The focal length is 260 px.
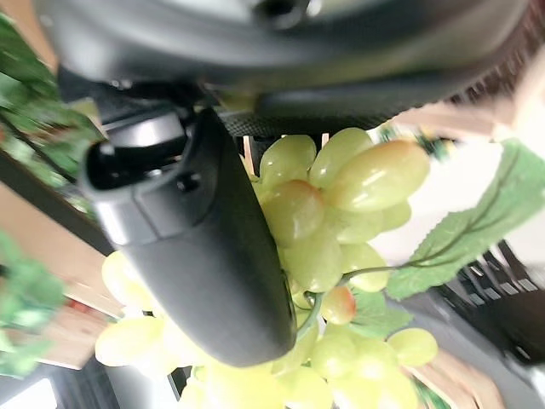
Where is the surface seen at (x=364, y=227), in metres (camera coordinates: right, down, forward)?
(0.033, 0.006, 0.090)

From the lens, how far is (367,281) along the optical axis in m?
0.106

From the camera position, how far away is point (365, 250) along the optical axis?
102 mm

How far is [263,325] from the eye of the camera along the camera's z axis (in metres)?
0.074

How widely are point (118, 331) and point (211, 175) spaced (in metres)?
0.096

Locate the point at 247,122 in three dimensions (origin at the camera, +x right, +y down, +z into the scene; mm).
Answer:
(-8, -28, 81)

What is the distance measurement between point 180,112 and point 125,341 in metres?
0.099

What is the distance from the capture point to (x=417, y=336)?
135 millimetres

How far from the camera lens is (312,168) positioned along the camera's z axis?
0.094 metres

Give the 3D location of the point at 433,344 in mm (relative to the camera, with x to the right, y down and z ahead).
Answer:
(84, 69, 134)

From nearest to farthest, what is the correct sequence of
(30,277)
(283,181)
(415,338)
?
(283,181) → (415,338) → (30,277)

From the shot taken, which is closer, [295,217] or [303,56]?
[303,56]

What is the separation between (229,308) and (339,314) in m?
0.063

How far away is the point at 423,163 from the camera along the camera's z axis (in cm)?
8.0

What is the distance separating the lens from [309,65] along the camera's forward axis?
0.148 feet

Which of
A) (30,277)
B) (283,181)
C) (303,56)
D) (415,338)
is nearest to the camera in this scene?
(303,56)

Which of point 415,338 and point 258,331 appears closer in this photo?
point 258,331

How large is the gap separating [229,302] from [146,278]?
0.021 metres

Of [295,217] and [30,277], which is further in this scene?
[30,277]

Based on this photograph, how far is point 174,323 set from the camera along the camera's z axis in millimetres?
70

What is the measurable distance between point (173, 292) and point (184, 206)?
2.4 centimetres

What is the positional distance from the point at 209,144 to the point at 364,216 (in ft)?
0.194

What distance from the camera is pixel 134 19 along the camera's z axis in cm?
4.0
